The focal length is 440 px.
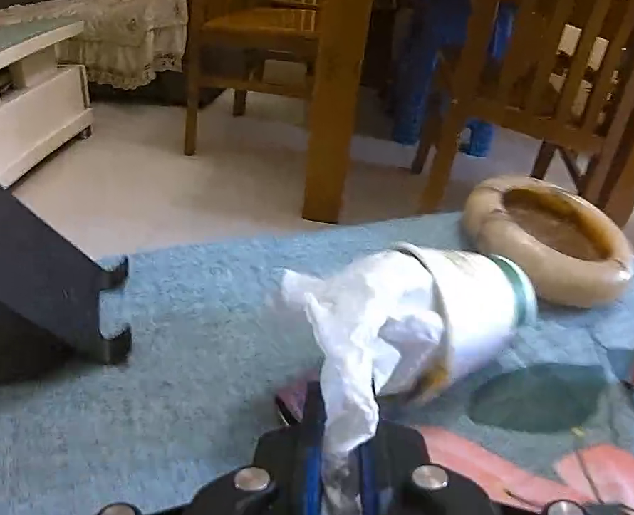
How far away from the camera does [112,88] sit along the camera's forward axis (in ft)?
5.364

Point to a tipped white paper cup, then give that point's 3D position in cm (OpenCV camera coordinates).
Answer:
(476, 308), at (6.5, 2.0, 16.9)

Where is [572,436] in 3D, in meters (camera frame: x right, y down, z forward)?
(0.129, 0.089, 0.181)

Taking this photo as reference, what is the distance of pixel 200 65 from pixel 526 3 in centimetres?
87.7

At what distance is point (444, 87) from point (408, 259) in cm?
86.3

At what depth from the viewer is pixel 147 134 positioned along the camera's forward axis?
142.6 centimetres

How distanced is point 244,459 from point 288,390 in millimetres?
38

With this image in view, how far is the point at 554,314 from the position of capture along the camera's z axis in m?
0.249

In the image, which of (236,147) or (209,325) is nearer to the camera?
(209,325)

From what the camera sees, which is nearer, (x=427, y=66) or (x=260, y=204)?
(x=260, y=204)

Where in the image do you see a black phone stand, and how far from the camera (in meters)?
(21,293), 0.153 meters

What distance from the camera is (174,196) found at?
44.98 inches

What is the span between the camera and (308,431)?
0.089 metres

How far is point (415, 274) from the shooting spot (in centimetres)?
15.9

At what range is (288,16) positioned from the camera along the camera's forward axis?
1197mm

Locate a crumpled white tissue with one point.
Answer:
(362,343)

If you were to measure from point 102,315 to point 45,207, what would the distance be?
1099mm

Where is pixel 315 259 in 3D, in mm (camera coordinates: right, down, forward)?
(-1, 1, 264)

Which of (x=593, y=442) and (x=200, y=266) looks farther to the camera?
(x=200, y=266)

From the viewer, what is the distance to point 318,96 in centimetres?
89.7
